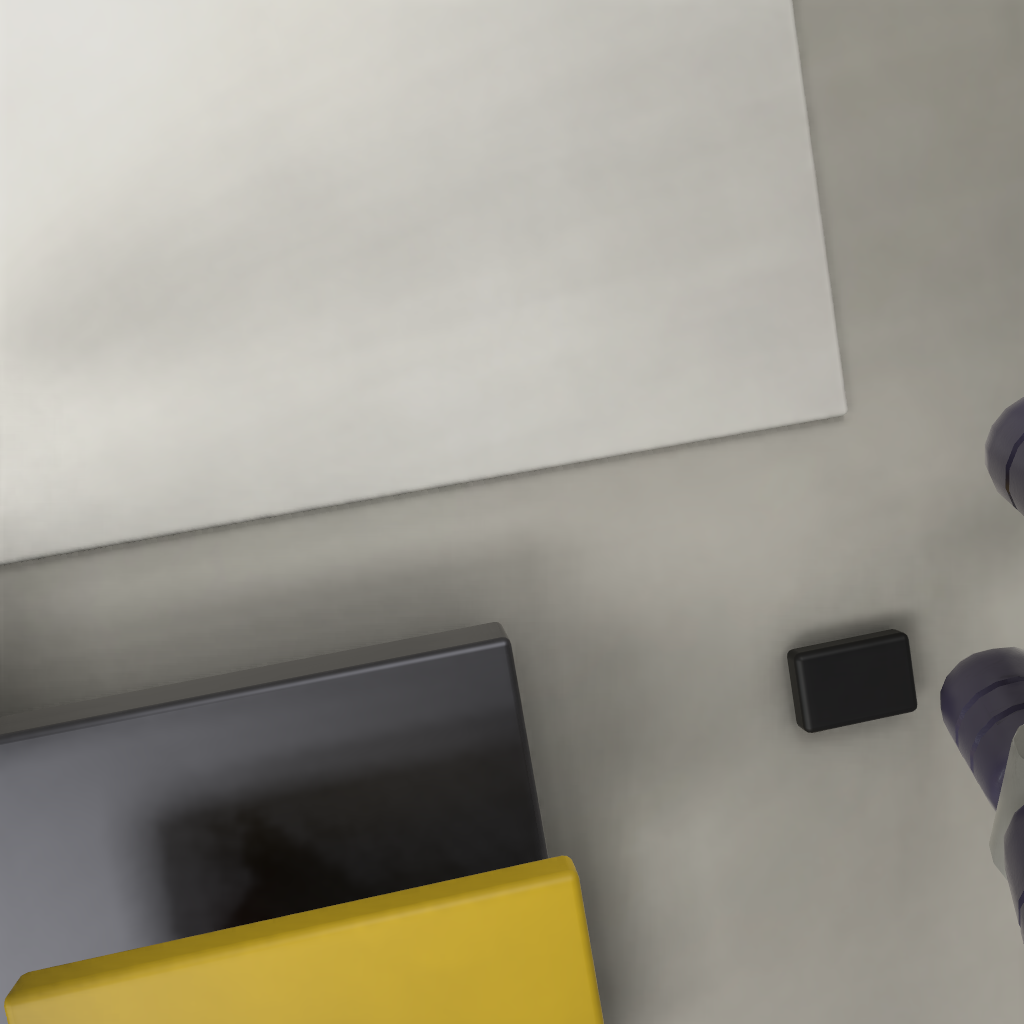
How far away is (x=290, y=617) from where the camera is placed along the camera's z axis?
0.24 m

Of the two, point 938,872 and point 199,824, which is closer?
point 199,824

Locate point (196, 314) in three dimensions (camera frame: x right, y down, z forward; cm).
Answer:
(-7.6, -4.8, 23.3)

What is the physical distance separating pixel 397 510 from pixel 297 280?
0.201 ft

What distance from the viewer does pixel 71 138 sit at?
0.744 feet

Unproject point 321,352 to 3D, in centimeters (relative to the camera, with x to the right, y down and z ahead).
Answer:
(-4.7, -3.9, 23.7)

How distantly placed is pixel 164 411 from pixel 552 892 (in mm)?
142

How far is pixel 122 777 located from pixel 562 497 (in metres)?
0.12

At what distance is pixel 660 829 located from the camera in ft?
0.85

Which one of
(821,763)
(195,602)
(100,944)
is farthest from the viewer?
(821,763)

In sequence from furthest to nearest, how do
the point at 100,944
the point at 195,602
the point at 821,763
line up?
the point at 821,763
the point at 195,602
the point at 100,944

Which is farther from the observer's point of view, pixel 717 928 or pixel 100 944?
pixel 717 928

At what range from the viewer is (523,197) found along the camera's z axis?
24.0cm

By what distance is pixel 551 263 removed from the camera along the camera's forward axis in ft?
0.79

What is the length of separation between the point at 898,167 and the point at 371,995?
0.766ft

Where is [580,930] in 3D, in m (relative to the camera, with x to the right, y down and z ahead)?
(0.013, 0.082, 0.190)

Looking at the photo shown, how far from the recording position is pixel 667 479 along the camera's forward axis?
9.95 inches

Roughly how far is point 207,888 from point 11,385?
0.413 ft

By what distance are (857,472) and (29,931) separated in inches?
9.00

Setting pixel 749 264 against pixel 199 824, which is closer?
pixel 199 824

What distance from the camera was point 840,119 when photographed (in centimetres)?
25.1

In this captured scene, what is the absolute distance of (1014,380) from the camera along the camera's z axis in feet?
0.86

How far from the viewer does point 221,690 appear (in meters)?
0.22
